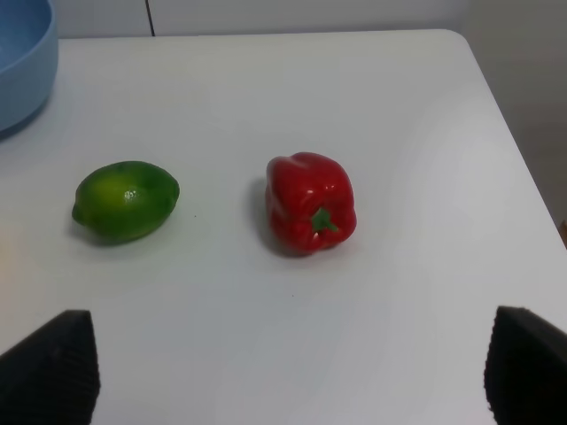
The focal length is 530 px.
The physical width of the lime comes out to 7.5 cm.
